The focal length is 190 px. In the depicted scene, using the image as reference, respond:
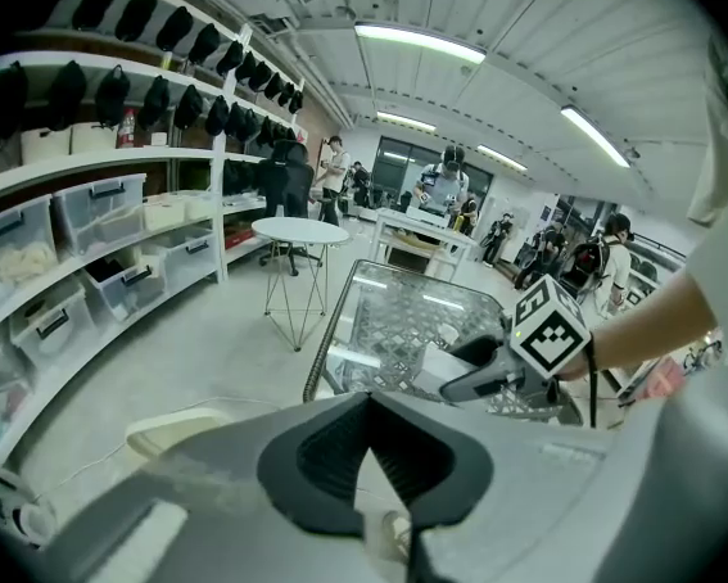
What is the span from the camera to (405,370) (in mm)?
354

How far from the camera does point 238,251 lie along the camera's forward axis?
161.6 centimetres

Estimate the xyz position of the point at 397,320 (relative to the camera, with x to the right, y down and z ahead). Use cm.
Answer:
(8.5, 7.4, 48.7)

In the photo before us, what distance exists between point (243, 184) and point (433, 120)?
3701 millimetres

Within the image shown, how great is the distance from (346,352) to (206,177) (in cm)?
180.6

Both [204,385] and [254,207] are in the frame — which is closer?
[204,385]

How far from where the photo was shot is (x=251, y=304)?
1.312 meters

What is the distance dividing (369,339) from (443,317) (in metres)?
0.269

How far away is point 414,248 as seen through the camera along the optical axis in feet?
4.600

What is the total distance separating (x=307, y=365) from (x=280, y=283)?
902mm

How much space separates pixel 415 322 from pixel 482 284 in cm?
312.7

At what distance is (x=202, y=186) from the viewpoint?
1.205 metres

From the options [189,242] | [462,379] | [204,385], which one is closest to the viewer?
[462,379]

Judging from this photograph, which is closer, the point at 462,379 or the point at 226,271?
the point at 462,379

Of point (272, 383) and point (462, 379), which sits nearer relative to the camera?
point (462, 379)

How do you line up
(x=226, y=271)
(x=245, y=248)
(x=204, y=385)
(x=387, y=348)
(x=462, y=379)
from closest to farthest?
(x=462, y=379), (x=387, y=348), (x=204, y=385), (x=226, y=271), (x=245, y=248)

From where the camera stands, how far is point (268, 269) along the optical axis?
1814mm

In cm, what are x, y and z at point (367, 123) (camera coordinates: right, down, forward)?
(10.0, -396.3, 375.9)

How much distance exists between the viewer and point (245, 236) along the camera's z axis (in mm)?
1817

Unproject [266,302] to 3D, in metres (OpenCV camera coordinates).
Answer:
(-0.745, 0.082, 1.385)

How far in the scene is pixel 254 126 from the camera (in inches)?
43.47

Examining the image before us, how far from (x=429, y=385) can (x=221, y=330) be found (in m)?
1.262

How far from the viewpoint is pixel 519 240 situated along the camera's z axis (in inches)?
170.14
